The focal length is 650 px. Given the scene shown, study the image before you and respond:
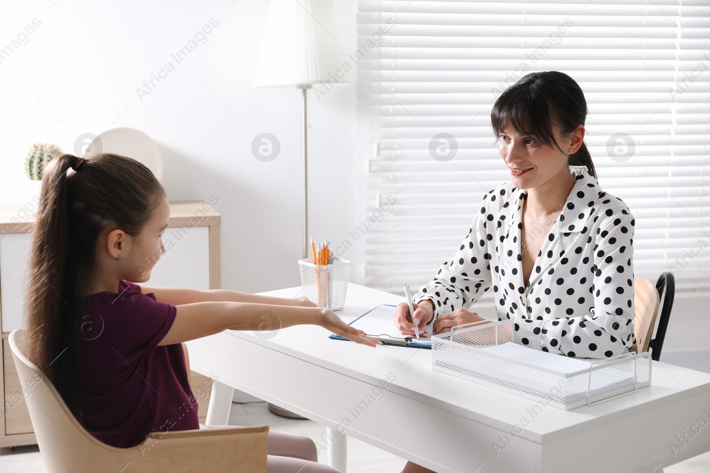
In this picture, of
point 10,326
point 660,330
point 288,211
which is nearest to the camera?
point 660,330

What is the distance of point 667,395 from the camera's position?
44.9 inches

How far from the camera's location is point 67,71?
2.66 m

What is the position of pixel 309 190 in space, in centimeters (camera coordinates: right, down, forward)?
(-21, -21, 298)

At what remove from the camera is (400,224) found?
120 inches

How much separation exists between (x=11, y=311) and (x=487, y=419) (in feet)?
6.39

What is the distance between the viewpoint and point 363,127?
116 inches

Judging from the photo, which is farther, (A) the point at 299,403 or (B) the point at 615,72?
(B) the point at 615,72

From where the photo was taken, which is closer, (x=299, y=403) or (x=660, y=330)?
(x=299, y=403)

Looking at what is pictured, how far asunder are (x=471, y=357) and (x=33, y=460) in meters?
1.96

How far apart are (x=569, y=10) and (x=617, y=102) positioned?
1.65 feet

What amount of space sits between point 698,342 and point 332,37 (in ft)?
8.16

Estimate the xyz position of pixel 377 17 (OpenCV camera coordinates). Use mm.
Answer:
(102, -976, 2893)

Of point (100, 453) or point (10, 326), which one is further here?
point (10, 326)

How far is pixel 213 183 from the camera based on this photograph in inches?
113

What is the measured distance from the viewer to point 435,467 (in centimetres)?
116

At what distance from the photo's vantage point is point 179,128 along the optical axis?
9.16 feet

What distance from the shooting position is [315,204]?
3.00 meters

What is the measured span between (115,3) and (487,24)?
1636 mm

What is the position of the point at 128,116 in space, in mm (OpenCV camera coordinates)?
(-951, -505, 2732)

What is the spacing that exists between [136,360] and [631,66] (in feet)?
9.50

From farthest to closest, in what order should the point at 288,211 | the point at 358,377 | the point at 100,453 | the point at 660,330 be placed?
1. the point at 288,211
2. the point at 660,330
3. the point at 358,377
4. the point at 100,453

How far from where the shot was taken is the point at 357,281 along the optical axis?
10.1 feet
